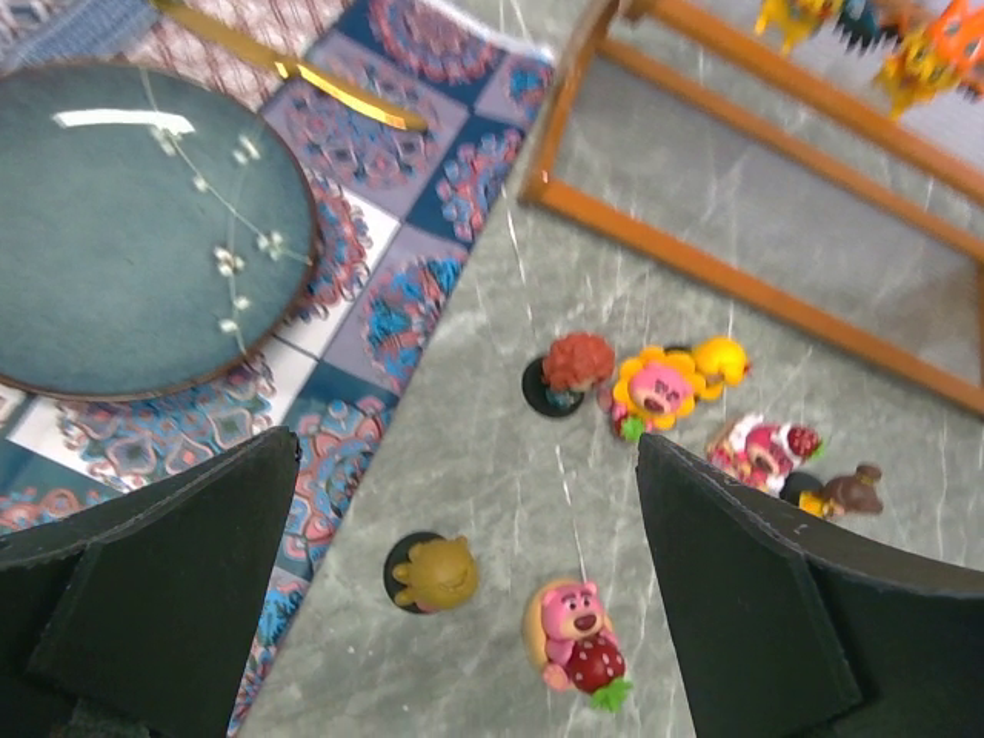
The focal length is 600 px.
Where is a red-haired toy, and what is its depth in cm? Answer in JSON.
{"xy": [578, 362], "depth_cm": 36.9}
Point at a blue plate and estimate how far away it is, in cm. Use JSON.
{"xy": [159, 223], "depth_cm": 35.6}
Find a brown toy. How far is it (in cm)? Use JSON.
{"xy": [432, 569], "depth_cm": 30.8}
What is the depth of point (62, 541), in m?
0.08
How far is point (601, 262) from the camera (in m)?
0.46
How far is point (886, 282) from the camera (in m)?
0.56
